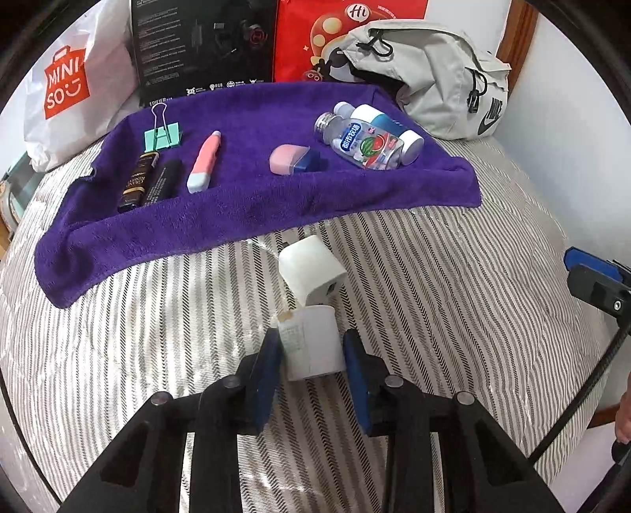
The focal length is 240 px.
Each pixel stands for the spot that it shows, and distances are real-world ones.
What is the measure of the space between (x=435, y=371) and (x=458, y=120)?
1.038ft

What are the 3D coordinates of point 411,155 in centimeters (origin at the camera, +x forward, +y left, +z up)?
(19.9, -9.7, 11.4)

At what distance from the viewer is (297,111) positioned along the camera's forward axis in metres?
0.245

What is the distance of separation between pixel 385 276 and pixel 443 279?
47mm

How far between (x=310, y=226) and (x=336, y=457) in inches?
5.67

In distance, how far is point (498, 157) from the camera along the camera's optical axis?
0.990 feet

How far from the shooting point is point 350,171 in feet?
0.467

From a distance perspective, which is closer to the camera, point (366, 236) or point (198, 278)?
point (198, 278)

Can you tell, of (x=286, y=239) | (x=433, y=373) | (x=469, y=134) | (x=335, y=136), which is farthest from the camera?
(x=469, y=134)

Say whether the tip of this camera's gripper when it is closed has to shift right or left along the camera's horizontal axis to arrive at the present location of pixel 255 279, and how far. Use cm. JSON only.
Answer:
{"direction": "left", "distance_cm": 3.3}

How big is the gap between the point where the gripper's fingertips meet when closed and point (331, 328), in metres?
0.028

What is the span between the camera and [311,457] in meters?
0.095

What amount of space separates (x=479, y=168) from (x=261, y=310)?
336 mm

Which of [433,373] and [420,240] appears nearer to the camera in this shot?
[433,373]

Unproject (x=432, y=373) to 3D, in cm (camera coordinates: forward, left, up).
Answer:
(12.1, -7.1, -5.8)

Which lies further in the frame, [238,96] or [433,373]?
[238,96]

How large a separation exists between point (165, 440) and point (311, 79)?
1.349 feet

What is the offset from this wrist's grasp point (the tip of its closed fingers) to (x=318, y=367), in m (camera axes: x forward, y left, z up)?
(-0.035, -0.003, -0.004)

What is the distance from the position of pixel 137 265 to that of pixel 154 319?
1.80 inches

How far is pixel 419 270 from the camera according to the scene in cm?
15.7

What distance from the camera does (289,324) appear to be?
106mm

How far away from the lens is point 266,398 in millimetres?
79

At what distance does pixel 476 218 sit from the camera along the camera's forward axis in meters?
0.195

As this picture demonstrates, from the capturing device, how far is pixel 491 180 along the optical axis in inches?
9.63

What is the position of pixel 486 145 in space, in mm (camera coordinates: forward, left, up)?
(318, -332, 244)

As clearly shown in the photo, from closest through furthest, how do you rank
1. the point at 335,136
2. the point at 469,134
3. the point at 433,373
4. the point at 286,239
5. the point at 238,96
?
the point at 433,373, the point at 286,239, the point at 335,136, the point at 238,96, the point at 469,134

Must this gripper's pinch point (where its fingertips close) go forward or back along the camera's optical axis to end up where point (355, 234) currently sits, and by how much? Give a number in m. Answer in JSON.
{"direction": "forward", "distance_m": 0.035}
